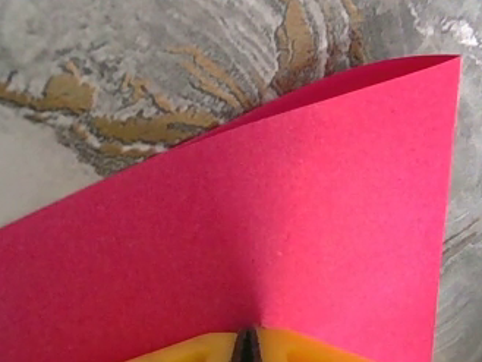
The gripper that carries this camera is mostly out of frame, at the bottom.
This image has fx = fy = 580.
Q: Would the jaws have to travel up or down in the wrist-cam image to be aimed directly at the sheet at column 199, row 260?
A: Up.
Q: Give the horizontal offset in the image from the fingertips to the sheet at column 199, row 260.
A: Left 6 mm.
